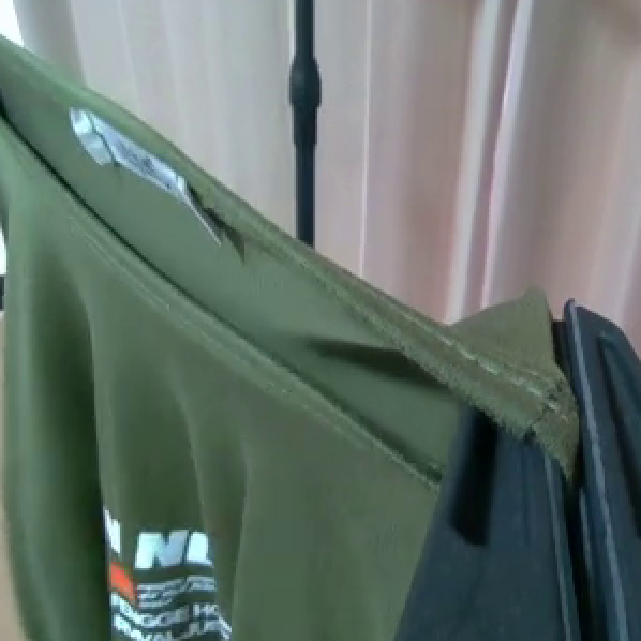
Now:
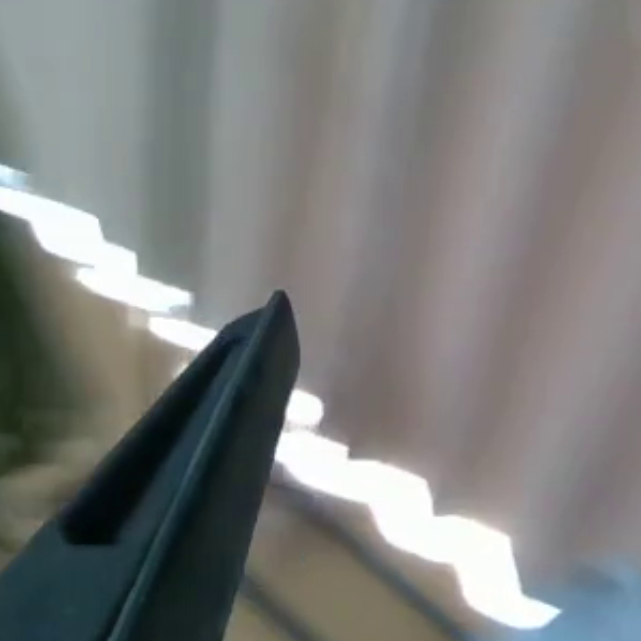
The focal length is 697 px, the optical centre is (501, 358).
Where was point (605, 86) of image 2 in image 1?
out of view
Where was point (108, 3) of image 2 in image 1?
[242, 181]
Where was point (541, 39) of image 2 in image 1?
[634, 179]
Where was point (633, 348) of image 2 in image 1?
out of view
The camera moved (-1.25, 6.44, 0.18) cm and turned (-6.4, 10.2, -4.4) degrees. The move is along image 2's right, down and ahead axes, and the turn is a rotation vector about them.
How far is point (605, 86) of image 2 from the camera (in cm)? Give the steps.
Match in image 1: out of view, so can't triangulate
Estimated depth ≈ 64.7 cm
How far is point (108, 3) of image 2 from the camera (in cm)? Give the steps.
Match in image 1: (242, 181)
Lens distortion: too large to triangulate
Estimated depth ≈ 90.5 cm
